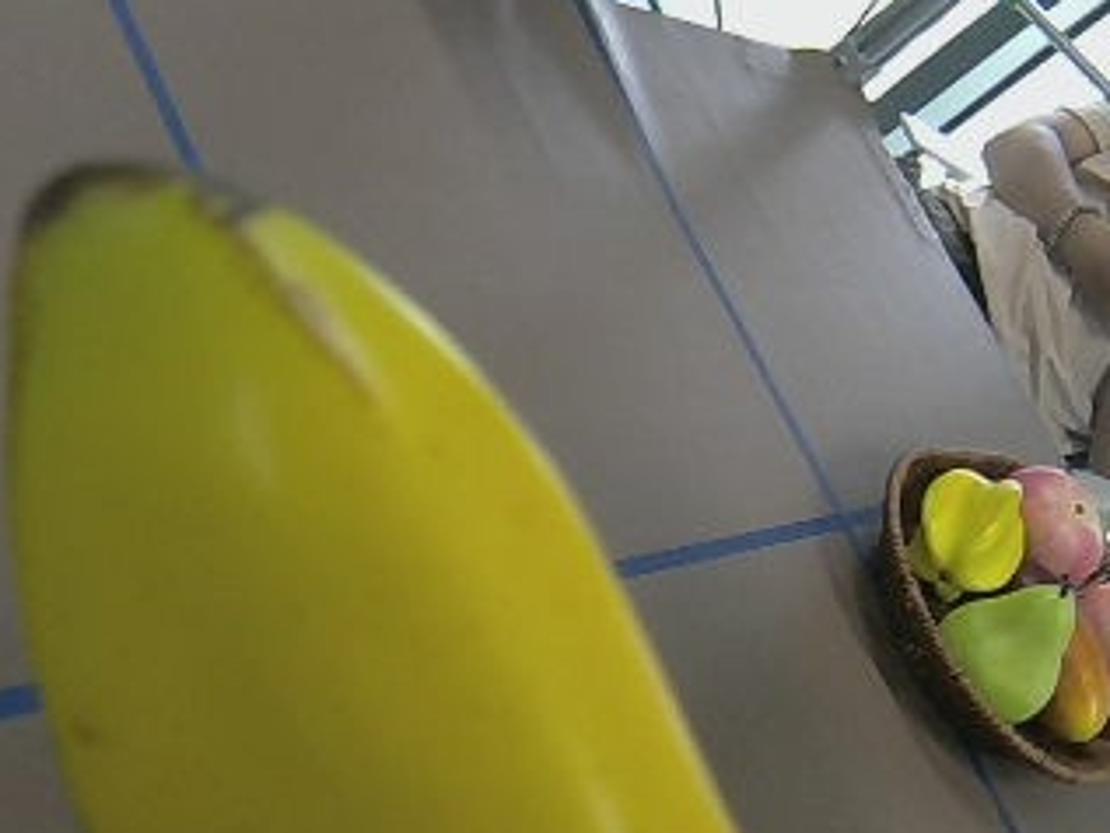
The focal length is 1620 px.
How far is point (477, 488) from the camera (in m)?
0.123
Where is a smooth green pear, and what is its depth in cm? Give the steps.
Location: (1006, 642)
Edge pixels: (1000, 595), (1039, 711)
Size in pixels = √((1039 − 1000)² + (711 − 595)²) = 122 px
Real size ≈ 6.8 cm
Depth = focal length × real size ÷ size in pixels = 1620 × 6.8 ÷ 122 = 90.3 cm
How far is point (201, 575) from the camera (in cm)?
11.4
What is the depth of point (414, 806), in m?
0.111
